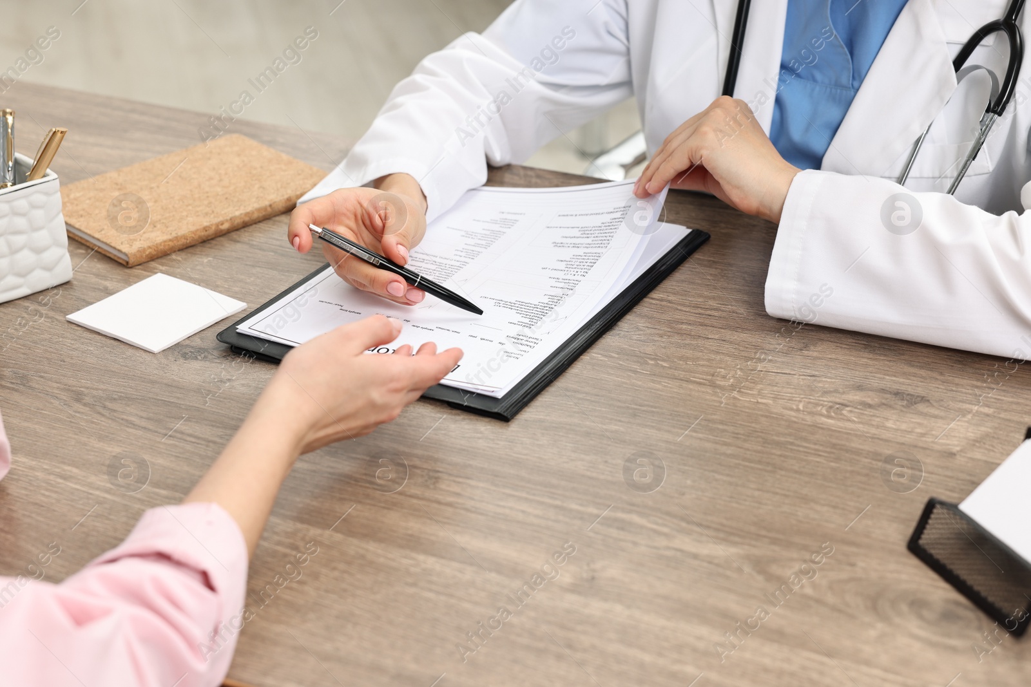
How far would I have to move to get from the black clipboard at (539, 373) to the blank note paper at (157, 313) in a straight line? A rough figure will do. Say it as you would aloud.
Answer:
Eleven inches.
Does the camera see the surface at (28, 213) from a shorter distance than the cork-covered notebook at (185, 197)?
Answer:
Yes.
Tell me the distance between the camera and the white paper document at (503, 277). A rough figure will do. Say it as you would aloud.
Answer:
Thirty-three inches.
Are the camera and the black clipboard at (539, 373) less than 20 inches apart?
Answer:
No.
Order the surface at (926, 462) and the pen at (393, 268) by distance to the camera: which is closest?
Answer:
The surface at (926, 462).
Which is nearer to us in this shot, the surface at (632, 580) or the surface at (610, 241)?
Answer:
The surface at (632, 580).
The cork-covered notebook at (185, 197) from the white paper document at (503, 277), distance? A rough figure will do. Say it as you would aloud.
Answer:
Twelve inches.
